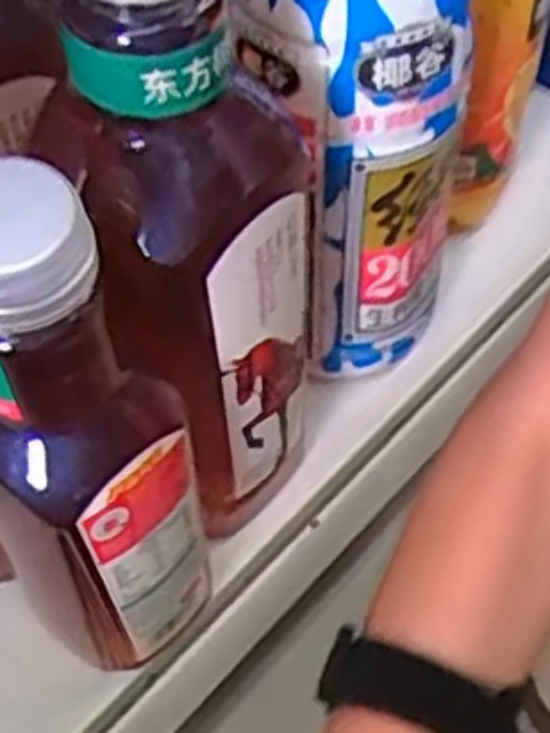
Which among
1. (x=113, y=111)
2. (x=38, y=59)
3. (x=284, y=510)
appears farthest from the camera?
(x=284, y=510)

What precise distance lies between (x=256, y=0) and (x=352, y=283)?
118mm

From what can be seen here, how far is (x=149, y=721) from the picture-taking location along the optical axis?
0.404 metres

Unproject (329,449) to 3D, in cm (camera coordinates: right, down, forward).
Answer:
(2.3, 3.6, 46.1)

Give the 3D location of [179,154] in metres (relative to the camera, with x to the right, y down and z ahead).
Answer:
(-0.026, -0.057, 0.311)

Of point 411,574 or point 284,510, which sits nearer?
point 411,574

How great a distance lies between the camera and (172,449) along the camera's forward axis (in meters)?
0.325

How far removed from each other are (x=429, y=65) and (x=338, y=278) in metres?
0.098

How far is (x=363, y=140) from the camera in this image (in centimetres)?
37.2

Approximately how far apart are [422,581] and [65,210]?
0.151 metres

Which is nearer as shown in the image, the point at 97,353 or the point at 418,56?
the point at 97,353

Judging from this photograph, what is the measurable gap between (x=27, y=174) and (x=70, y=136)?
0.048m

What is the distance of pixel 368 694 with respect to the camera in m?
0.319

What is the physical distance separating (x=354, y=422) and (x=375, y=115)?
149 millimetres

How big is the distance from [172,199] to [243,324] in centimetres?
4.5

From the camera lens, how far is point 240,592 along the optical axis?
427mm

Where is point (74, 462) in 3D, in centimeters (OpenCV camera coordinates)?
(-5.9, 2.9, 32.6)

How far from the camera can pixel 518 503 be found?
1.054 feet

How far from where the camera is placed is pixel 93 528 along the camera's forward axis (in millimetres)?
318

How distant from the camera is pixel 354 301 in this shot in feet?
1.446

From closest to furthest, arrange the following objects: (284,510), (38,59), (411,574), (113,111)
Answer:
(113,111) → (411,574) → (38,59) → (284,510)

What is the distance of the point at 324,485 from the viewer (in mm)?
452
